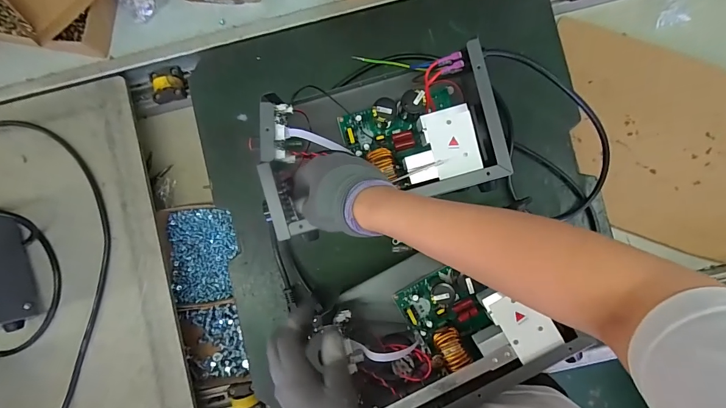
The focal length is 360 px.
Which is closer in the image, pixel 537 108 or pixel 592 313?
pixel 592 313

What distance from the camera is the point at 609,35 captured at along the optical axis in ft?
2.03

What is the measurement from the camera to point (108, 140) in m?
0.59

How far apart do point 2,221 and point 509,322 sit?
2.413ft

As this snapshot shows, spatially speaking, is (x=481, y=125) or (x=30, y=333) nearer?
(x=481, y=125)

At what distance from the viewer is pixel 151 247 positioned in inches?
22.85

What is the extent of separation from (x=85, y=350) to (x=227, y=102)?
461mm

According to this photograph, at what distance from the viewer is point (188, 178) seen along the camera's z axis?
26.00 inches

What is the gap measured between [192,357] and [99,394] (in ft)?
0.46

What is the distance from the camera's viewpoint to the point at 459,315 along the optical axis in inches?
17.64

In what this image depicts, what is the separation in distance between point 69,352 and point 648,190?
39.68 inches

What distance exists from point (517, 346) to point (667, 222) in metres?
0.44

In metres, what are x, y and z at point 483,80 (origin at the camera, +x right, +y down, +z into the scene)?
(0.134, -0.138, 0.398)

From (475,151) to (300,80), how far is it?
0.32 m

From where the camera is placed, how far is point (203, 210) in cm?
64.2

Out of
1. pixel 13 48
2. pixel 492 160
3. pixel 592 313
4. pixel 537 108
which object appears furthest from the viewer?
pixel 13 48

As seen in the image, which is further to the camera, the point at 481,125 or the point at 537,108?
the point at 537,108

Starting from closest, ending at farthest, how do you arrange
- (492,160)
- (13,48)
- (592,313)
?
1. (592,313)
2. (492,160)
3. (13,48)

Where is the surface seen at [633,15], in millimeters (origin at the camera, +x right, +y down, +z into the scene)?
(474, -330, 626)

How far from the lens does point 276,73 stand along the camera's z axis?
0.58m

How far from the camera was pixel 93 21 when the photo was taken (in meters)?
0.57

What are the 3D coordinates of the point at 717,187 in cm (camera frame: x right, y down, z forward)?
(60.6, -2.8, 60.6)

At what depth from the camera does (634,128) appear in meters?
0.62
